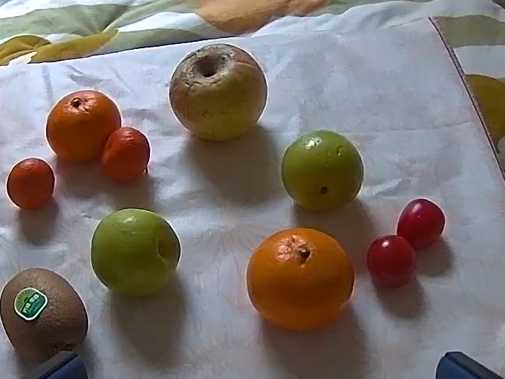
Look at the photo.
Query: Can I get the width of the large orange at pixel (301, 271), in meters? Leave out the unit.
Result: 0.059
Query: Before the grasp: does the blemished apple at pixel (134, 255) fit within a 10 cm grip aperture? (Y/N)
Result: Y
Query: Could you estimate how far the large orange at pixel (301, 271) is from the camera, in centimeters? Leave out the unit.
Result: 29.4
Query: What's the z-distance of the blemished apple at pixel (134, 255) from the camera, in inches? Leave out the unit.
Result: 12.1
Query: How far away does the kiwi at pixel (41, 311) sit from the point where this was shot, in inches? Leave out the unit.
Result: 11.3
